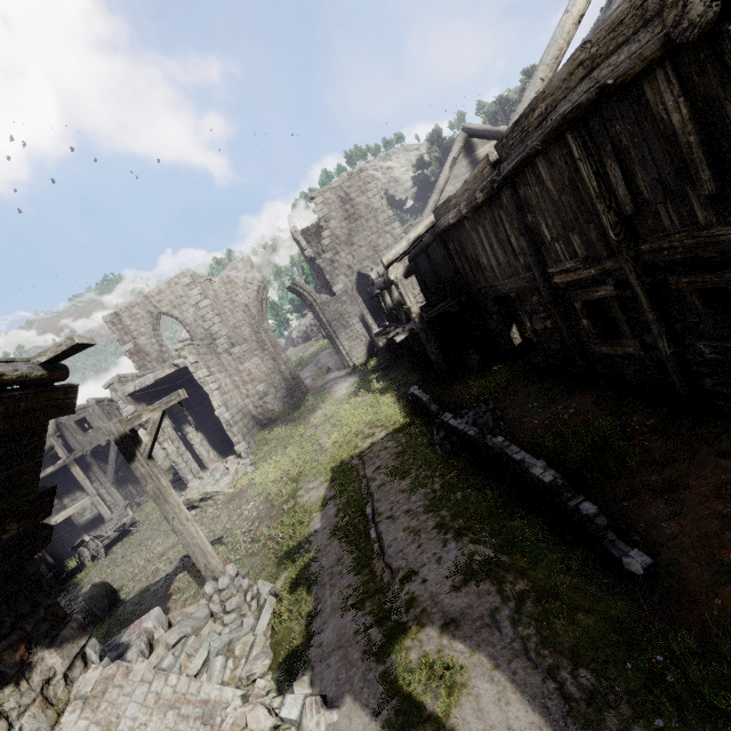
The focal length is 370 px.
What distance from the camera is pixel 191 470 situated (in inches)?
738

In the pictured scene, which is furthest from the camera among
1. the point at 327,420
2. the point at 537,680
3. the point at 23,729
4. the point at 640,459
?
the point at 327,420

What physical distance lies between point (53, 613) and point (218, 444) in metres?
18.8

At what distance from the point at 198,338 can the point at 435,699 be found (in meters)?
22.5

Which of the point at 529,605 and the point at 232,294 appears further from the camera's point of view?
the point at 232,294

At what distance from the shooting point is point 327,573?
7.24 metres

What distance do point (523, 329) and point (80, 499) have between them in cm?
2867

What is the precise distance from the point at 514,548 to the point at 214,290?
74.0 ft

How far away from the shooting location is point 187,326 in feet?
74.5

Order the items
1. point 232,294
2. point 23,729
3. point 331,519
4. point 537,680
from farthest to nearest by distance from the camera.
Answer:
1. point 232,294
2. point 331,519
3. point 23,729
4. point 537,680

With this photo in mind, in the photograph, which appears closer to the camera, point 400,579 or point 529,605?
point 529,605

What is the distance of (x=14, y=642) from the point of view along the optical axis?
15.3 feet

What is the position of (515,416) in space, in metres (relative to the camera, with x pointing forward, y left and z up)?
(9.05, -3.72, -1.26)

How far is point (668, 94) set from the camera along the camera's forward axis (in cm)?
438

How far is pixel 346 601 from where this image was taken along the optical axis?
20.6 ft

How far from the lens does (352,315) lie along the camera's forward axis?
2433cm

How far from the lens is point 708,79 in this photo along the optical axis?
399cm

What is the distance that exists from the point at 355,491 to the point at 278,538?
8.29 ft

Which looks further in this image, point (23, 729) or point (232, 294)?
point (232, 294)

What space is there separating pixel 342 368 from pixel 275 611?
62.4 ft

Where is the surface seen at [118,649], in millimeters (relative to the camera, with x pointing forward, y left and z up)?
(7152, 4839, -5554)

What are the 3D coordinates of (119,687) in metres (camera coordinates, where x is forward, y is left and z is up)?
(5.12, 3.45, -4.50)

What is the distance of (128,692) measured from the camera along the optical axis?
16.8 ft
